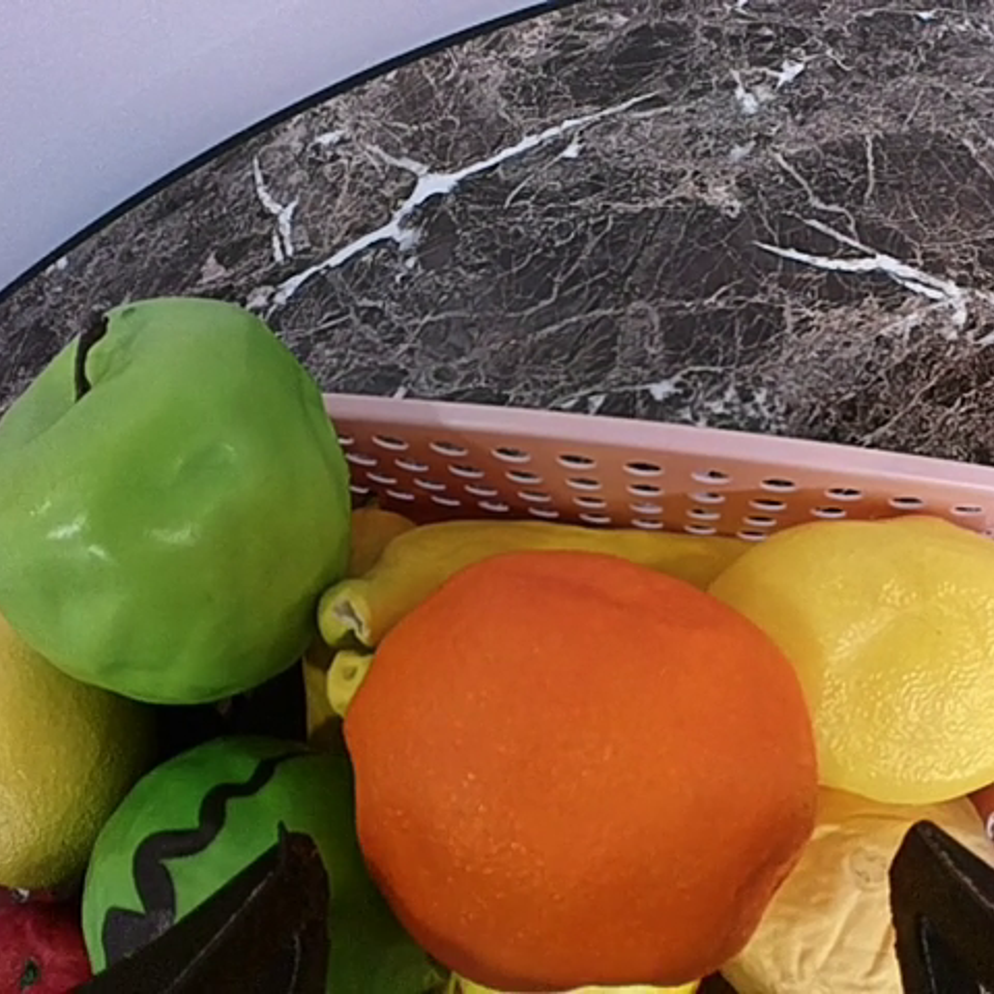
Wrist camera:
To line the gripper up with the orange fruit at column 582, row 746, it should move 4 mm left and 28 mm up.
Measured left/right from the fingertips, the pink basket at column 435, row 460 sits 40 mm left.
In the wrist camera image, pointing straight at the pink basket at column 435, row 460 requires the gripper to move up.
